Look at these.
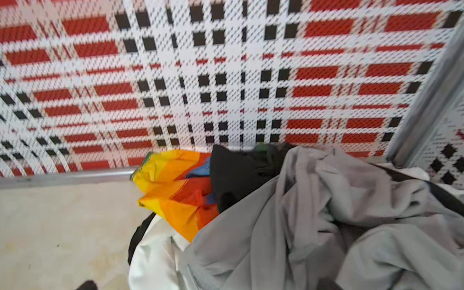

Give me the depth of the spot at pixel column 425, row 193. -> 26.4 centimetres.
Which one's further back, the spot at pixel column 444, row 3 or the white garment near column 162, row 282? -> The spot at pixel column 444, row 3.
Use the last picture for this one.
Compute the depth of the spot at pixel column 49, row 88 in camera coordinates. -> 39.5 centimetres.
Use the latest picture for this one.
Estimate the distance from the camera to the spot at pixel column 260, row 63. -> 40.8 centimetres.
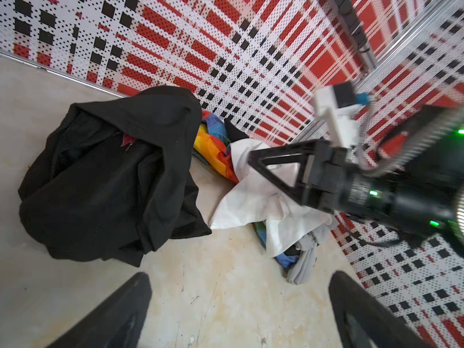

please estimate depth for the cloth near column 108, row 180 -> 18.5 centimetres.
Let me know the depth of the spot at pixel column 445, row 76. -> 57.9 centimetres.
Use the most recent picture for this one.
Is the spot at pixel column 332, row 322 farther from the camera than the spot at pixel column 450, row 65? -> No.
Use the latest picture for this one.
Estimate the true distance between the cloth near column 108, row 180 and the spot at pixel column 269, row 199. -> 31.1 centimetres.
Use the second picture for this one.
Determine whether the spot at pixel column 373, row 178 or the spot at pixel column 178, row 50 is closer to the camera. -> The spot at pixel column 373, row 178.
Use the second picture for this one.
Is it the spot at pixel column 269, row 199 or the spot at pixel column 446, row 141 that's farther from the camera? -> The spot at pixel column 269, row 199.
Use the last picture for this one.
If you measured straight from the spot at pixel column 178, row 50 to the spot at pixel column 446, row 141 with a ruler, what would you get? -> 51.9 centimetres.
